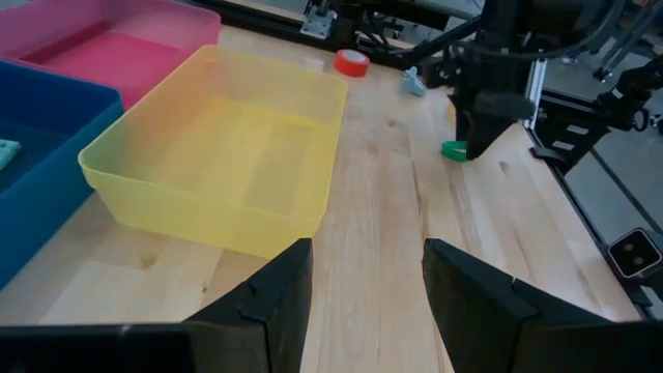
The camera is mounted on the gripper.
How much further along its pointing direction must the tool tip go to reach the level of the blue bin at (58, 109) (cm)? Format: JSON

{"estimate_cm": 22.8}

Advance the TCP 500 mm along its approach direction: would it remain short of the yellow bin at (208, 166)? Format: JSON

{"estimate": false}

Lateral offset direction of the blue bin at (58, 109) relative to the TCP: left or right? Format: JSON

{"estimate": "left"}

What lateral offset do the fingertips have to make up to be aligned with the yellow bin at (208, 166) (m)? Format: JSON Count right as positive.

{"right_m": -0.143}

